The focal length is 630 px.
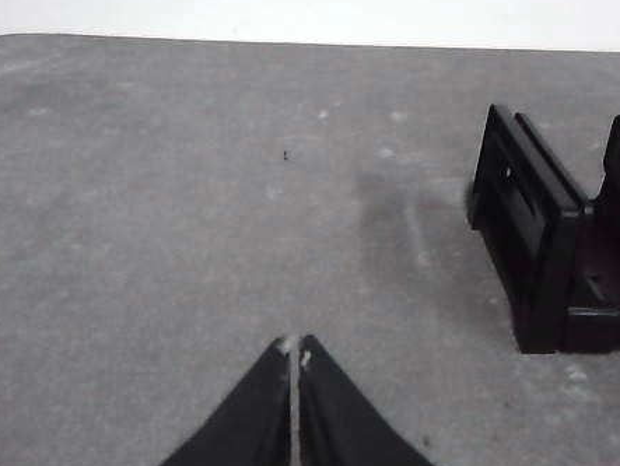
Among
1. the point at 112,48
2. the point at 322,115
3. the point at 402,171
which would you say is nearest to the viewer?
the point at 402,171

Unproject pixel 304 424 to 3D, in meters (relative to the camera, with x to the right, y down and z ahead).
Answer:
(-0.001, 0.033, 0.112)

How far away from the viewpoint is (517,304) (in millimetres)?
327

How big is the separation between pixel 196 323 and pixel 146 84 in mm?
342

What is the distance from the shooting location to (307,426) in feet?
0.355

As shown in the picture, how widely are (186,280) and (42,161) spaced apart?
181 mm

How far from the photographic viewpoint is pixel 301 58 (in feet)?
2.173

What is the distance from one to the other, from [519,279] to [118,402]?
200mm

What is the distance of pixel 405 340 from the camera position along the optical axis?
0.310 metres

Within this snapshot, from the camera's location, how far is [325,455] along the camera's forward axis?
3.45 inches

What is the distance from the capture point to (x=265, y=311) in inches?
12.73

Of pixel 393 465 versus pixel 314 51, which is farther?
pixel 314 51

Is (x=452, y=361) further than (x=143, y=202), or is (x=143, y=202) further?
(x=143, y=202)

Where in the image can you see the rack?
(601, 238)

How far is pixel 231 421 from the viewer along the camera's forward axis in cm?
9.1

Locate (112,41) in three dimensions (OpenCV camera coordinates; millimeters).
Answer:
(-217, -212, 689)

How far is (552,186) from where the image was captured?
0.926 ft

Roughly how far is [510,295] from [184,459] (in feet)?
0.931
